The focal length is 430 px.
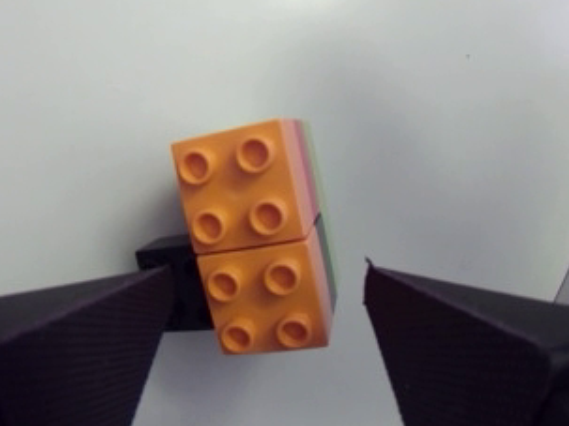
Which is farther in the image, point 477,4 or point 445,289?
point 477,4

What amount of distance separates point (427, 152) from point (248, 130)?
0.12 m

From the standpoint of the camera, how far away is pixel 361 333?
0.638 feet

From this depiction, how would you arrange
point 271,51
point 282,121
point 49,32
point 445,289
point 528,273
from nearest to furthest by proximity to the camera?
point 445,289 < point 282,121 < point 49,32 < point 271,51 < point 528,273

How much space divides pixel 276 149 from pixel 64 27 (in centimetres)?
10.1

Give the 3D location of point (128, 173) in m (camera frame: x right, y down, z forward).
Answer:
(-0.059, -0.014, 0.153)

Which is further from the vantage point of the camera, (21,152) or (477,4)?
(477,4)

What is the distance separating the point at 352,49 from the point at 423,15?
5.0 cm

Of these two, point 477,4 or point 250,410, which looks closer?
point 250,410

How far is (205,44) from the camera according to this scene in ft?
0.52

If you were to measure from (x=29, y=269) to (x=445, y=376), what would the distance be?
0.477ft

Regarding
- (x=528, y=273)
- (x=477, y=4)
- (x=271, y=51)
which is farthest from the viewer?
(x=528, y=273)

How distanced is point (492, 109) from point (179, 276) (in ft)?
0.61

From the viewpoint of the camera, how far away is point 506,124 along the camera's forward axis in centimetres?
21.8

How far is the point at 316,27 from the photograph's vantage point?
6.83 inches

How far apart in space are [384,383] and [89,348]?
16.7 cm

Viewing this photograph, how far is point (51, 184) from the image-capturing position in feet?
0.47

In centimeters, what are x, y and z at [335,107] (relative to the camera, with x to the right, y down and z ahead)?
(2.2, -4.5, 18.0)

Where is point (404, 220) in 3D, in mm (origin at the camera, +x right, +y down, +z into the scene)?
(57, 4, 197)

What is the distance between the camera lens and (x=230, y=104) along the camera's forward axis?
16.4 centimetres

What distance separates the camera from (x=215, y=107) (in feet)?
0.53

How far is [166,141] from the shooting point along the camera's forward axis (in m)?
0.16

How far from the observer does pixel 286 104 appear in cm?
17.2
